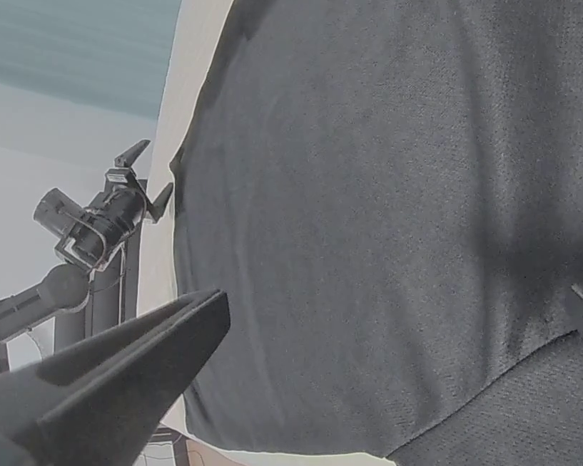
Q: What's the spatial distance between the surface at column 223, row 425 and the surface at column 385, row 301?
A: 28.1 centimeters.
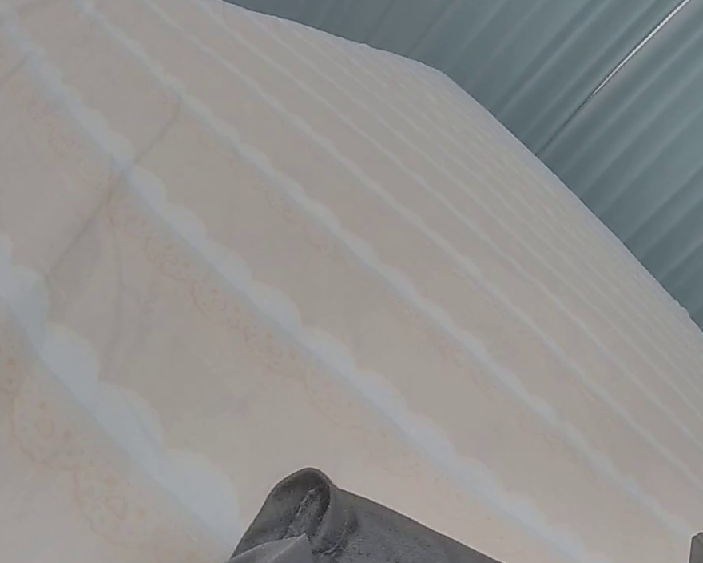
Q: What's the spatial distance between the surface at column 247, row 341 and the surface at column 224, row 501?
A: 6.2 centimeters.
